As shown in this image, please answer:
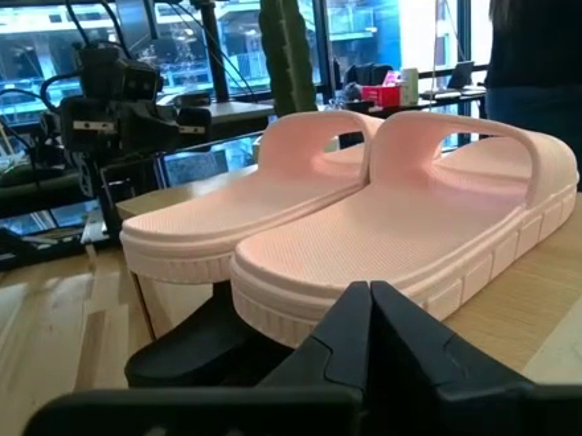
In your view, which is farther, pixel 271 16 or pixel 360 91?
pixel 360 91

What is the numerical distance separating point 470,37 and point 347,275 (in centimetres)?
437.5

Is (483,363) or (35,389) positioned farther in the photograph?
(35,389)

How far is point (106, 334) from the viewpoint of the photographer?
1.486ft

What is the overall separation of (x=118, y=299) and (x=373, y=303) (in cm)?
49.6

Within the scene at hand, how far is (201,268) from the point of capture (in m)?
0.221

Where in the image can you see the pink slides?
[430, 212]

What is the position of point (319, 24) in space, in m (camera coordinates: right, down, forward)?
(0.236, -1.548, 3.453)

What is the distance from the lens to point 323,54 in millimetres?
3518

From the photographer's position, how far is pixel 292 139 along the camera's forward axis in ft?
1.005

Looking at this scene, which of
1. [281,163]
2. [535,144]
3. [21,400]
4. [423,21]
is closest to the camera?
[535,144]

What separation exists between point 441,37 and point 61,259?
393.8 cm

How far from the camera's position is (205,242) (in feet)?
0.711

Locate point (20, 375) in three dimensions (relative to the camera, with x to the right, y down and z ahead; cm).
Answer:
(-24.3, 14.3, 40.9)

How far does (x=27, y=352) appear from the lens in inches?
17.49

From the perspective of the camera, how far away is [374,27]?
363.6cm

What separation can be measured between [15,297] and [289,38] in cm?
49.2

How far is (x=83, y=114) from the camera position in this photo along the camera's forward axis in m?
0.531
